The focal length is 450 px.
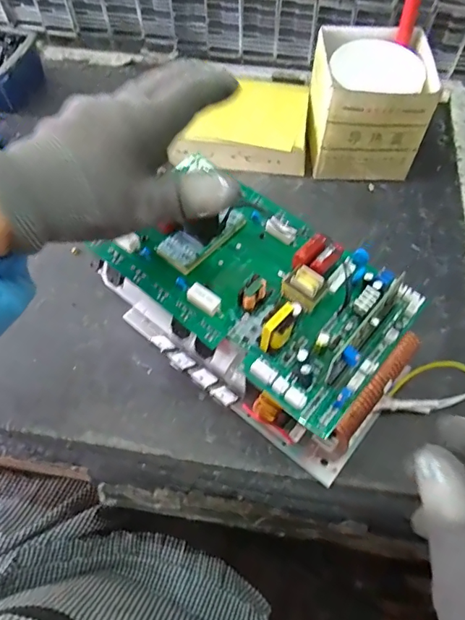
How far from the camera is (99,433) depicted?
36.6cm

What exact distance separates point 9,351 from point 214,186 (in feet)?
0.852

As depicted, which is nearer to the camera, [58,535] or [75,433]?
[75,433]

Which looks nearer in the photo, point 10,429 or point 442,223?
point 10,429

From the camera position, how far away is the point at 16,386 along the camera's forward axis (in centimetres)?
38.6

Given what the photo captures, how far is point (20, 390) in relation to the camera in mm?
385

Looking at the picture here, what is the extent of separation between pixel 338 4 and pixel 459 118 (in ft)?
0.698

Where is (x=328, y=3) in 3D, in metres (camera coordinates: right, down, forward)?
(0.122, -0.390, 0.571)

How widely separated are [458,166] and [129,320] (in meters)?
0.420

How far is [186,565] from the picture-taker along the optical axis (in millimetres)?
472

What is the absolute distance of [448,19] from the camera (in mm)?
571

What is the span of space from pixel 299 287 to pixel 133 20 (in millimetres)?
553

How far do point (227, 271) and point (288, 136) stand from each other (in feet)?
0.763

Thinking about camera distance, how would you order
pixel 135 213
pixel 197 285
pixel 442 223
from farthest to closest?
pixel 442 223 → pixel 197 285 → pixel 135 213

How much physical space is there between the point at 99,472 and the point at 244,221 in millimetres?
226

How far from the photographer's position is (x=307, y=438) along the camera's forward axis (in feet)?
1.184

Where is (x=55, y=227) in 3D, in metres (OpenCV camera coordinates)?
(-0.092, -0.043, 0.238)

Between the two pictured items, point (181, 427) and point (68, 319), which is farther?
point (68, 319)

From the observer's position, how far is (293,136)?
19.14 inches

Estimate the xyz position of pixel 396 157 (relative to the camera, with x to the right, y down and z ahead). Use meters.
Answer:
(0.178, -0.166, 0.487)

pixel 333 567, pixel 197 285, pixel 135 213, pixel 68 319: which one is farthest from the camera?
pixel 333 567

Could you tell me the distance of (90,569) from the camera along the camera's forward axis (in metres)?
0.459

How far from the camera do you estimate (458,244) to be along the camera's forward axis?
1.539 feet
